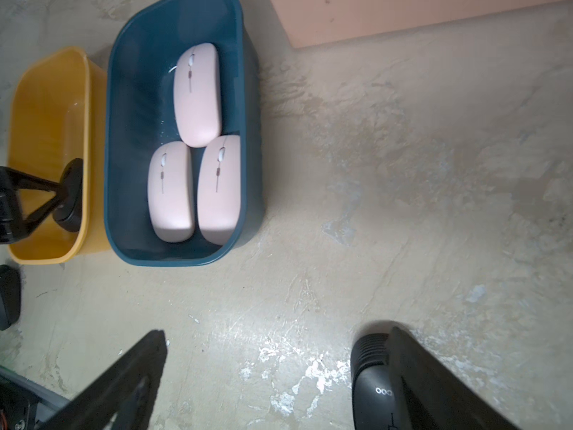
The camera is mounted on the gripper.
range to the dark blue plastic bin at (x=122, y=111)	262 mm
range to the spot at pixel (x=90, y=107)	265 mm
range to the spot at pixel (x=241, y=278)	262 mm
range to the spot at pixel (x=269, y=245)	254 mm
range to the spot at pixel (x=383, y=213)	223 mm
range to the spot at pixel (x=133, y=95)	273 mm
